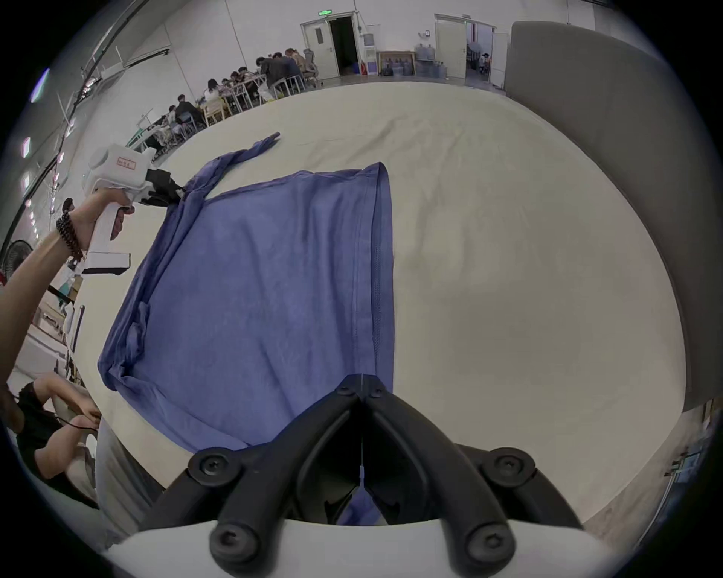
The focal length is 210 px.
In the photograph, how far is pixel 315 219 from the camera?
0.240 meters

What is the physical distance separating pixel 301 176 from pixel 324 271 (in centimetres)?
18.9

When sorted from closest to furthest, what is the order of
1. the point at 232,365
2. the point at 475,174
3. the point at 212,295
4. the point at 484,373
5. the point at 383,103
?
the point at 484,373 < the point at 232,365 < the point at 212,295 < the point at 475,174 < the point at 383,103

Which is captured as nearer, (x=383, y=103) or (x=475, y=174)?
(x=475, y=174)

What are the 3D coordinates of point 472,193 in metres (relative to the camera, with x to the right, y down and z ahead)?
(0.144, -0.124, 0.237)

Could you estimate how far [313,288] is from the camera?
7.72 inches

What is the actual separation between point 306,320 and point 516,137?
59.6 centimetres

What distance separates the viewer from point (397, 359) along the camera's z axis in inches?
6.22

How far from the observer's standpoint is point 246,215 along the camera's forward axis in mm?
267

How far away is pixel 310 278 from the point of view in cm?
20.2

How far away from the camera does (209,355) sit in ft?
0.583

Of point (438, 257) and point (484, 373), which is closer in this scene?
point (484, 373)

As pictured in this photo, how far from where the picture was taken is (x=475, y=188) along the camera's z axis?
24.2cm

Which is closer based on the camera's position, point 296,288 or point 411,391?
point 411,391

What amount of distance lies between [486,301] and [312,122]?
1.919 ft

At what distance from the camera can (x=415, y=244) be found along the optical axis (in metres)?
0.206

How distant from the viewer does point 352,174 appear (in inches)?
10.96

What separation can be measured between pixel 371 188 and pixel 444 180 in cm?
10.4

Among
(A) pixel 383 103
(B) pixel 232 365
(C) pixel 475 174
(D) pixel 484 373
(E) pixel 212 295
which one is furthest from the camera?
(A) pixel 383 103

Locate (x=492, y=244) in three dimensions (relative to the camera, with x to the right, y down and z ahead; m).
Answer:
(0.139, -0.048, 0.197)

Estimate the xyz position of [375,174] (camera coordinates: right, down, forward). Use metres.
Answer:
(0.020, -0.160, 0.270)

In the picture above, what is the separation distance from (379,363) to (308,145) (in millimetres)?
417

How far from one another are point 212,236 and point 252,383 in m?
0.224
